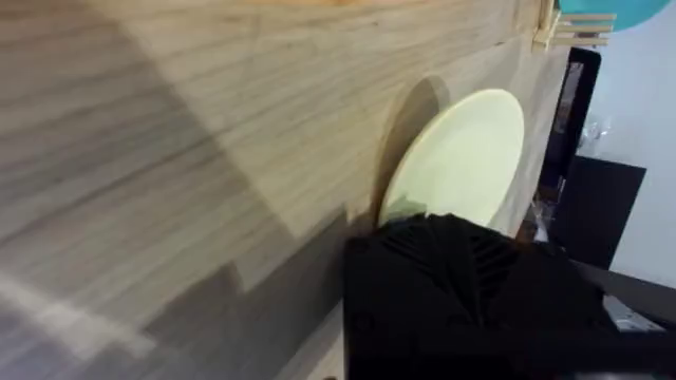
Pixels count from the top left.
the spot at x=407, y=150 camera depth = 0.179 meters
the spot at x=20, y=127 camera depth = 0.060 meters
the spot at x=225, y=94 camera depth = 0.092 meters
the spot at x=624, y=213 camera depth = 1.924 meters
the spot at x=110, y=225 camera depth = 0.076 meters
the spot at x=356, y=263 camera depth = 0.151 meters
